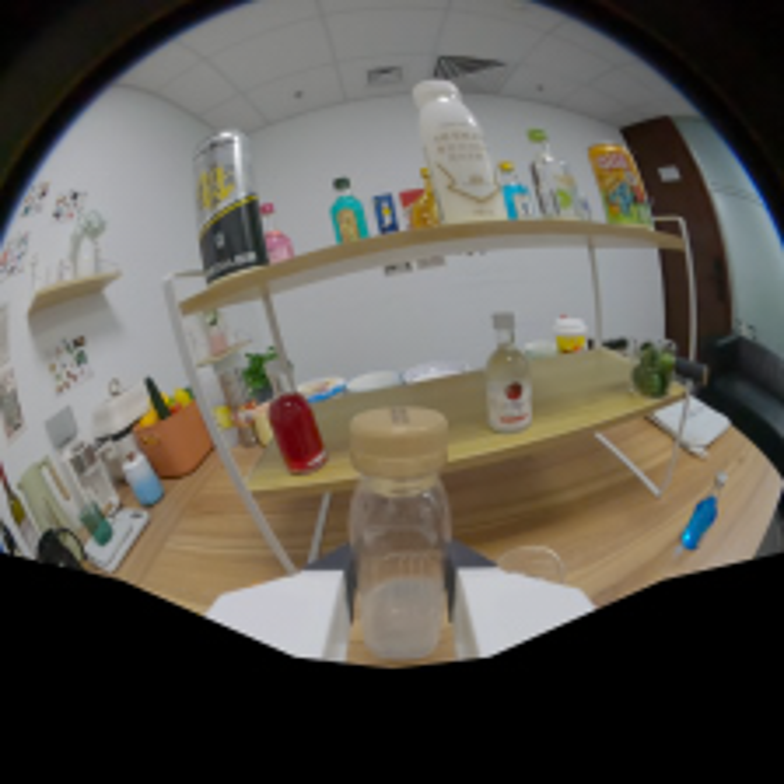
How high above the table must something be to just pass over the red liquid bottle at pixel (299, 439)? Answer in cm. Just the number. 24.8
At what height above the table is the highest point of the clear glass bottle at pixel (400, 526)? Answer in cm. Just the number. 25.3
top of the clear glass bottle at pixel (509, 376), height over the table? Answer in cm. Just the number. 25.2
